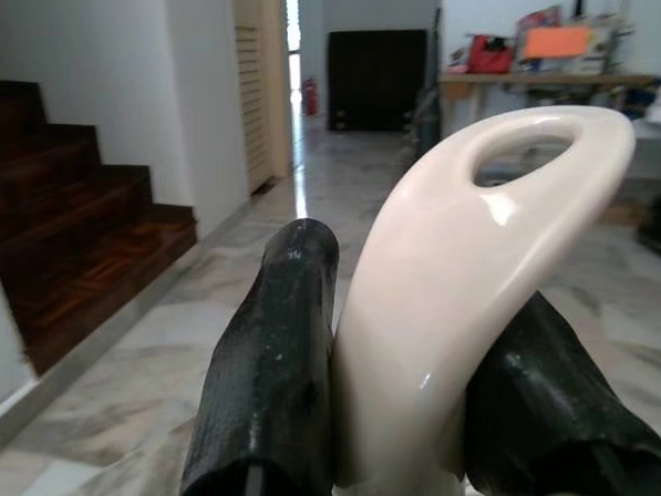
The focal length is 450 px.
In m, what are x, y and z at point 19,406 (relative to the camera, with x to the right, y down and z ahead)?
(-0.738, 0.377, 1.050)

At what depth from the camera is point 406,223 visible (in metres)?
0.064

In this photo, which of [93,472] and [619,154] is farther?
[93,472]

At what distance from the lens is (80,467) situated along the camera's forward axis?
0.986m

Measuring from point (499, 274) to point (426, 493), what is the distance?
3.2 cm

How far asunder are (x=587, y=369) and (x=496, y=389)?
11 mm

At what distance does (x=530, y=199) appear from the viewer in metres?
0.058

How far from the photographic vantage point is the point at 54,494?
3.073 feet

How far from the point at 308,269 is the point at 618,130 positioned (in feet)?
0.157

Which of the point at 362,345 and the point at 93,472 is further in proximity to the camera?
the point at 93,472

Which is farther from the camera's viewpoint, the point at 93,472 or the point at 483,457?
the point at 93,472

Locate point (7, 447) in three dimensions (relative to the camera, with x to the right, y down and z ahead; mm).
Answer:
(-749, 462, 1029)

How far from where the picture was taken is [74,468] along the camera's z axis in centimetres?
98.5

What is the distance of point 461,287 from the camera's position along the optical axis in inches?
2.21

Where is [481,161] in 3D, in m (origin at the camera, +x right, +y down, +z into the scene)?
(0.023, -0.013, 0.069)

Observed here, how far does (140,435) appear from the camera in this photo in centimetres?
105.9

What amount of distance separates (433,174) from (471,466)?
0.042 metres

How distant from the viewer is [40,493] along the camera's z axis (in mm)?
938

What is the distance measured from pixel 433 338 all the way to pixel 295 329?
1.7cm

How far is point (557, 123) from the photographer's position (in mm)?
67

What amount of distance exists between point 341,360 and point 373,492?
0.059 ft
